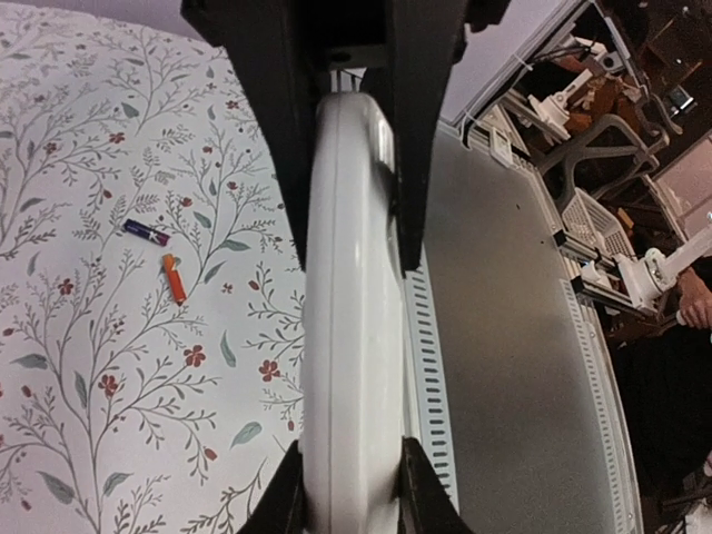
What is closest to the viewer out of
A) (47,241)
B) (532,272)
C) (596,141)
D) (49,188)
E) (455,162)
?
(47,241)

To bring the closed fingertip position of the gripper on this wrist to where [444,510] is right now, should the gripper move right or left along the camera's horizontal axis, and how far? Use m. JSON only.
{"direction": "right", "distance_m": 0.017}

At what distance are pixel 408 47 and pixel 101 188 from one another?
1.121 ft

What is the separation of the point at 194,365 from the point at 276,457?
0.317 feet

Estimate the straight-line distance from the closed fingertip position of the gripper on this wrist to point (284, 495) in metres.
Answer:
0.031

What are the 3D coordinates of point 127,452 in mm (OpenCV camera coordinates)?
(-159, 135, 212)

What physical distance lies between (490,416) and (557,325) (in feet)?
0.825

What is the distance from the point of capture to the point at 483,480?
1.106 ft

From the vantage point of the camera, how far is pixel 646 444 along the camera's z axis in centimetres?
56.7

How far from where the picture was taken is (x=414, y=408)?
0.346 meters

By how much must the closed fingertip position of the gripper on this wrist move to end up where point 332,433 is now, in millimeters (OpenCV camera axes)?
(-4, -19, -23)

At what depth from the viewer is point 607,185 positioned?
1649 mm

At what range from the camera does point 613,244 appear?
1154mm

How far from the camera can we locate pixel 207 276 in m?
0.318

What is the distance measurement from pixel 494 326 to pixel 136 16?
72.8cm

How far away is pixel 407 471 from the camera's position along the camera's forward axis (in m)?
0.075

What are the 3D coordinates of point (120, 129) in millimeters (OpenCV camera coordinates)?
(-255, -145, 346)

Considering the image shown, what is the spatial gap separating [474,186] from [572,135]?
1.235 metres

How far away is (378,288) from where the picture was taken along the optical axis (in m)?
0.081

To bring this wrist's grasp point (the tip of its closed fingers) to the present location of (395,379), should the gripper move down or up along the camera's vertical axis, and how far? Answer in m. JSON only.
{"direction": "up", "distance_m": 0.026}

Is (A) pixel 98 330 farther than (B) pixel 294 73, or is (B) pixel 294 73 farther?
(A) pixel 98 330

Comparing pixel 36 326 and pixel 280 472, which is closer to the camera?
pixel 280 472

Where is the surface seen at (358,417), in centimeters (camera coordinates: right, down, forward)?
(0.1, 3.1, 7.0)

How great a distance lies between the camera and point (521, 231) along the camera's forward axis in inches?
25.12

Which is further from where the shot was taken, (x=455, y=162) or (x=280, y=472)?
(x=455, y=162)

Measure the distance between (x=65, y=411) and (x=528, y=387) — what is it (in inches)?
19.68

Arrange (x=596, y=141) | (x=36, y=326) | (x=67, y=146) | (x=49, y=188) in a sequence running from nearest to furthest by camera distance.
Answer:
(x=36, y=326) < (x=49, y=188) < (x=67, y=146) < (x=596, y=141)
